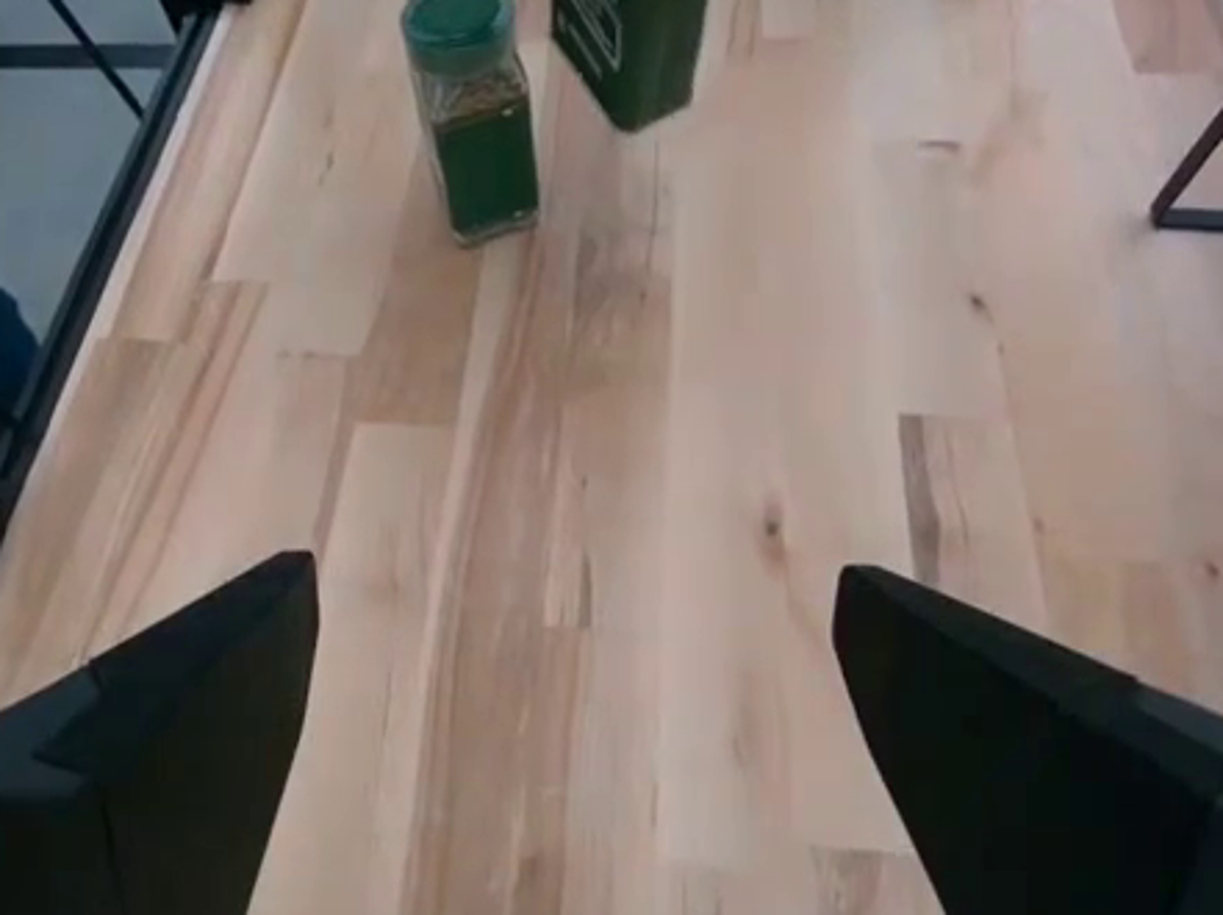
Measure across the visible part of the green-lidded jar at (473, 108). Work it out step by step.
Real size ≈ 4.3 cm
Edge pixels: (423, 117), (527, 99)
Size in pixels = √((527 - 423)² + (117 - 99)²) = 106 px
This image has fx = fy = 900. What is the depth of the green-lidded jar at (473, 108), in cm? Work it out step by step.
Distance from the camera = focal length × real size / size in pixels = 900 × 4.3 / 106 = 36.5 cm
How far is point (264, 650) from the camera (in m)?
0.087
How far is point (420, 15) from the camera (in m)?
0.349
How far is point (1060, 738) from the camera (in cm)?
7.0
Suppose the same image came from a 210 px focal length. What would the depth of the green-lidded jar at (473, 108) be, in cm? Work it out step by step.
Distance from the camera = focal length × real size / size in pixels = 210 × 4.3 / 106 = 8.5 cm
